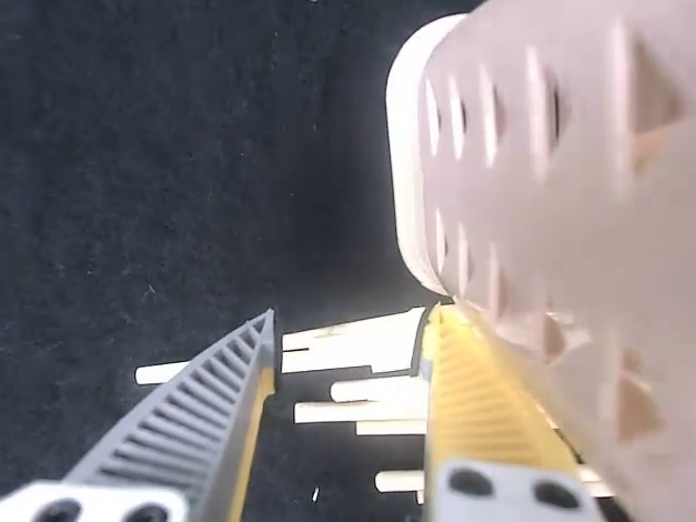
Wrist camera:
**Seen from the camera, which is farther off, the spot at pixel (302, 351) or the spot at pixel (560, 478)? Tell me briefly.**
It would be the spot at pixel (302, 351).

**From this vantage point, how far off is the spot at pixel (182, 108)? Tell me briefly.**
Somewhere near 12.6 cm.

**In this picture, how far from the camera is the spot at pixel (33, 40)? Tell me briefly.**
It's roughly 12.0 cm from the lens.

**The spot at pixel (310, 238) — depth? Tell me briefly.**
13.7 cm from the camera.

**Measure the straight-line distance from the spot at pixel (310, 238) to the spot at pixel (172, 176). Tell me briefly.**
It's about 3.9 cm.

